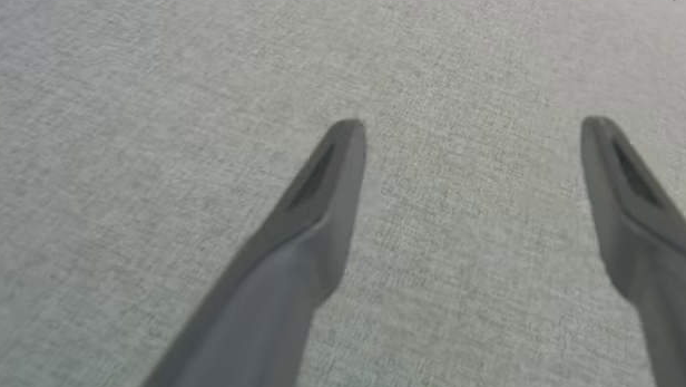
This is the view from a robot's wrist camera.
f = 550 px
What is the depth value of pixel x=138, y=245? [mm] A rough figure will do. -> About 170 millimetres
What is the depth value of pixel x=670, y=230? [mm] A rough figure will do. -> About 72 millimetres
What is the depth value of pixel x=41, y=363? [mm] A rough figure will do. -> About 152 millimetres
